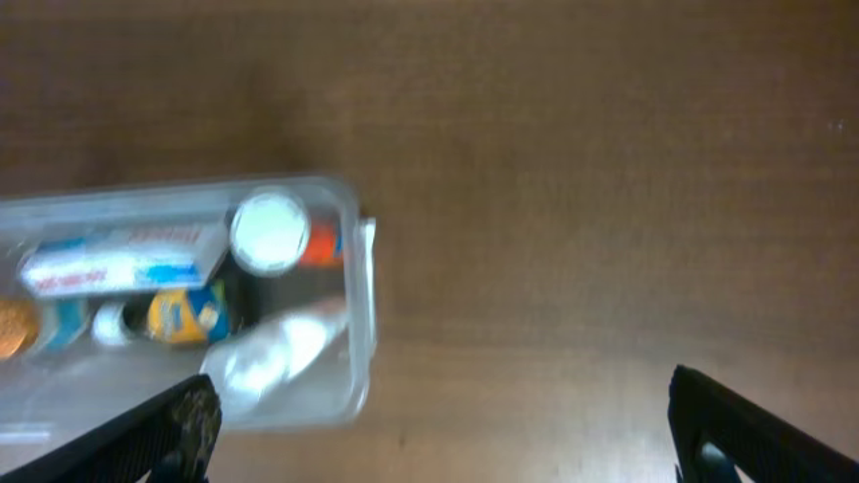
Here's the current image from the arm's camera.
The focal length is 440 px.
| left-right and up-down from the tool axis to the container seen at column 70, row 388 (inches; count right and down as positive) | [-11, 7] |
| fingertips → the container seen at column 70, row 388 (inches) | 15 |
